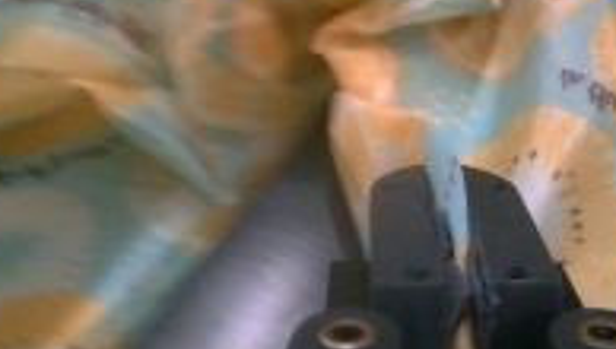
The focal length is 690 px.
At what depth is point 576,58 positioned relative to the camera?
0.126 m

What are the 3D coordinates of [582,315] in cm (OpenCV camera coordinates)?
(3.0, 1.6, 7.3)

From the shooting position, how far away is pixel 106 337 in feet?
0.555

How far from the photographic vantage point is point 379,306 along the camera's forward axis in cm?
8.0

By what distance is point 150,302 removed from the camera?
175 mm

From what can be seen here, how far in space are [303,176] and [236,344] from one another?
0.165 ft

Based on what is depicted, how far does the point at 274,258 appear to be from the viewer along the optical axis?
0.185 metres

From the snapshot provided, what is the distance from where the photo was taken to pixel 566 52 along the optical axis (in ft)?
0.416

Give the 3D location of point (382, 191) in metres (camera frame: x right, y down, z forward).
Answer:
(0.011, 0.003, 0.103)

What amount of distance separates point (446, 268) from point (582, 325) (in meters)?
0.019

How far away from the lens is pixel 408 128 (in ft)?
0.393

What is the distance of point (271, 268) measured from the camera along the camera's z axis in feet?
0.603

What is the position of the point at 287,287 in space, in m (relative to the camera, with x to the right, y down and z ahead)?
(-0.005, 0.029, 0.181)

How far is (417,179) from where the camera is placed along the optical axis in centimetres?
10.8
